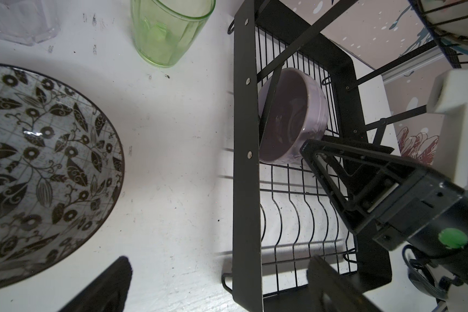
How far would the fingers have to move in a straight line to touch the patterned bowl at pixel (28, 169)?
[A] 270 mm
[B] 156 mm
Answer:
B
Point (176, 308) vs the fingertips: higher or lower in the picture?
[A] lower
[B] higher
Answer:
A
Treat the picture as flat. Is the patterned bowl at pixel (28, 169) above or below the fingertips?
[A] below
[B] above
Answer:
B
